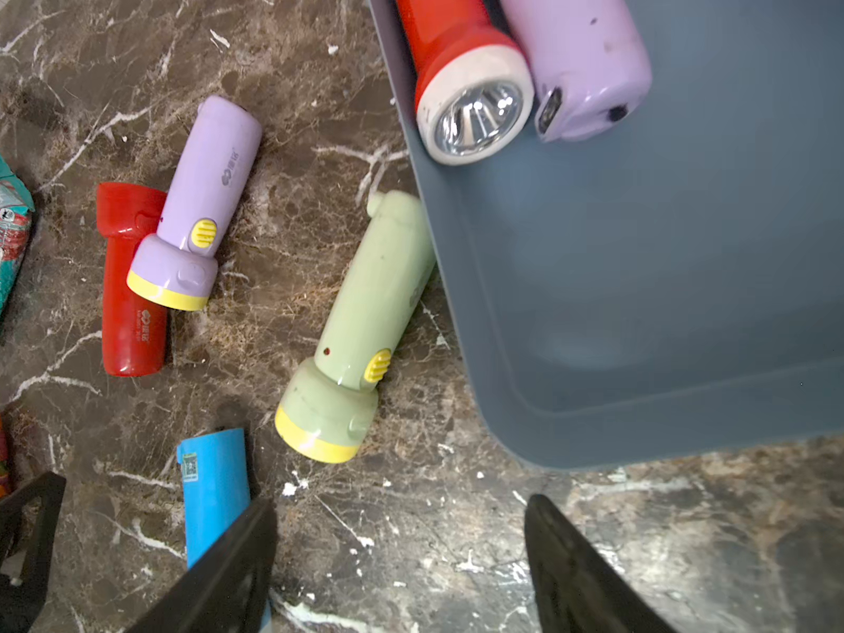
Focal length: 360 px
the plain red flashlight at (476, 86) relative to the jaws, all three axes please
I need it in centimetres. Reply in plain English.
2.7 cm to the right, 10.0 cm up and 9.2 cm forward in the gripper frame.
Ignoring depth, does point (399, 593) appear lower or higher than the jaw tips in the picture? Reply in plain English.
In the picture, point (399, 593) appears lower than the jaw tips.
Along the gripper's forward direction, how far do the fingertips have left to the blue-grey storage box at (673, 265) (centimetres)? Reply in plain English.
Looks like 7.5 cm.
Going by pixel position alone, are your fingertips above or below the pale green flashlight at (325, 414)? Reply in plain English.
In the picture, the fingertips are below the pale green flashlight at (325, 414).
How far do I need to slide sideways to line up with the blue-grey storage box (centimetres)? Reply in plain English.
11.0 cm to the right, more or less.
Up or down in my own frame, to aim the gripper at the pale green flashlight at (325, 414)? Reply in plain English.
In gripper coordinates, the vertical direction toward the pale green flashlight at (325, 414) is down.
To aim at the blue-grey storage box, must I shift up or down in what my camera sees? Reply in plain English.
Looks like up.
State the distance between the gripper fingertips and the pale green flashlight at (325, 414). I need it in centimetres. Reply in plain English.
Close to 7.2 cm.
